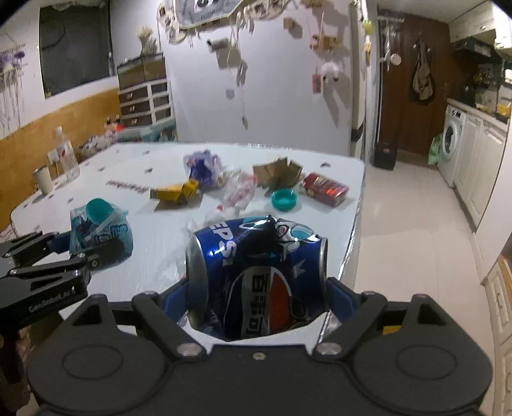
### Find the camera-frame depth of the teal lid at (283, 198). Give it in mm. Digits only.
451

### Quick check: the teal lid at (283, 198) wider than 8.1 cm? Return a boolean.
false

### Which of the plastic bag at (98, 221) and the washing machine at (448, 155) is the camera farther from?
washing machine

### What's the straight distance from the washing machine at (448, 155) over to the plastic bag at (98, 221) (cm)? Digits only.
286.3

